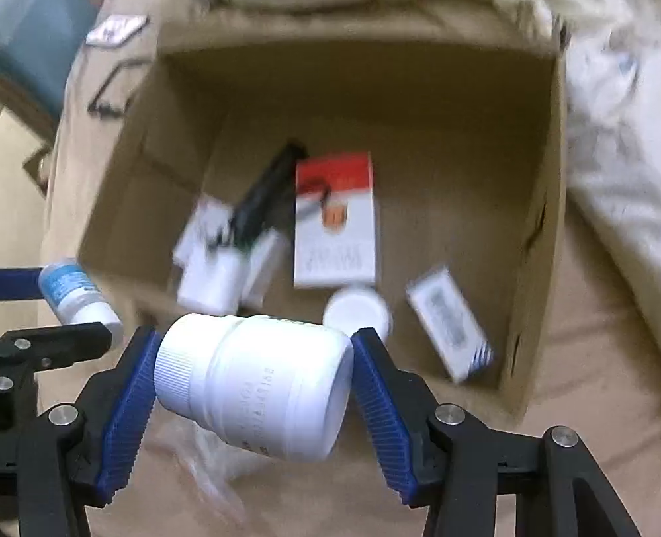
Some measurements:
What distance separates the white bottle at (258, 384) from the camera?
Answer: about 0.097 meters
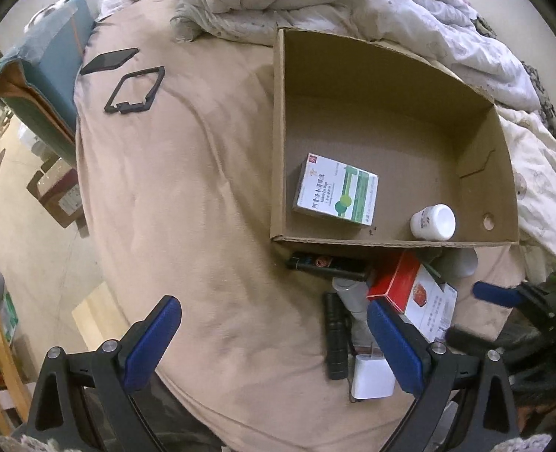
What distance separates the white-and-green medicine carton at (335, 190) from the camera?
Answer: about 0.213 meters
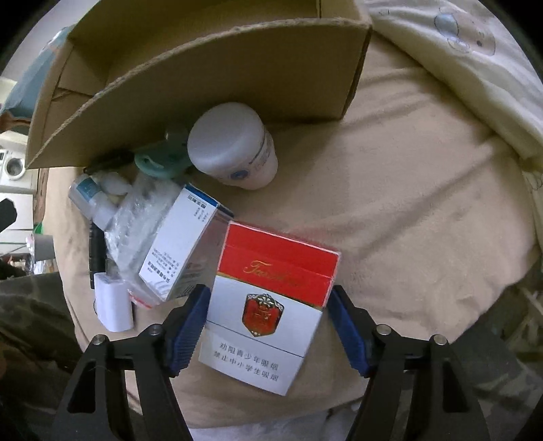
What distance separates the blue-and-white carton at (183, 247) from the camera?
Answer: about 0.101 meters
